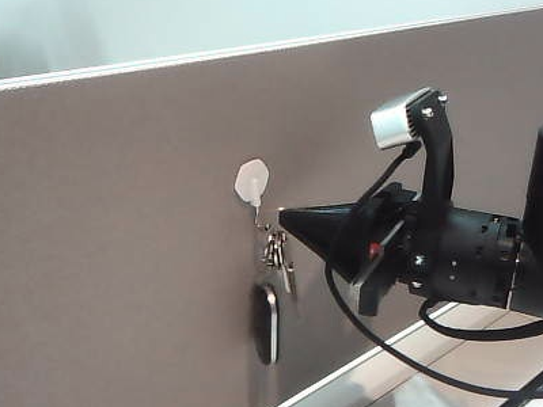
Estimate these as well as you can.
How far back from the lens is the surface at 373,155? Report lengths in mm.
537 millimeters
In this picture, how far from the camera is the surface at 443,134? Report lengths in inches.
14.6 inches
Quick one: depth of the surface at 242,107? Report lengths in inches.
16.4 inches
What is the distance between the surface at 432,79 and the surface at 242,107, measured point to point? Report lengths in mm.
220 millimeters
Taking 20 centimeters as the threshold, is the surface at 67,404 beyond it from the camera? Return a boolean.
true
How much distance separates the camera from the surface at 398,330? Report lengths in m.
0.677 meters
